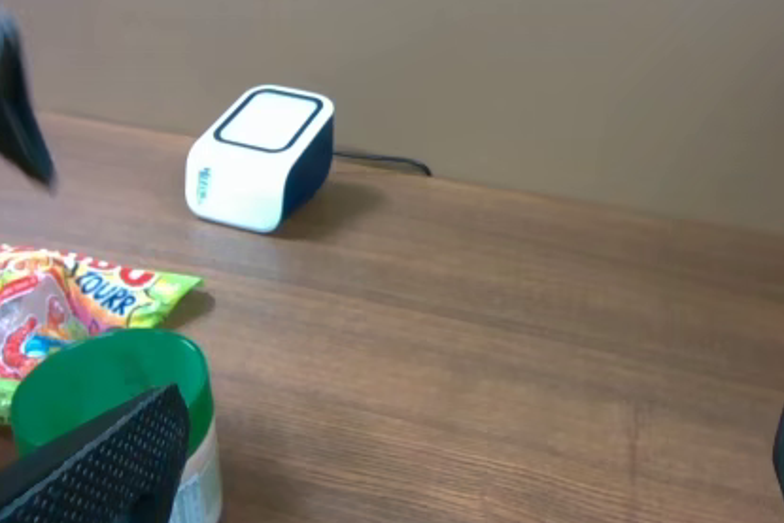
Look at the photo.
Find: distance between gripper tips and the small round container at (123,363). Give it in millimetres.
200
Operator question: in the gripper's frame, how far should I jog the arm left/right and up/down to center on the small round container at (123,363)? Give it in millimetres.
left 140 and down 87
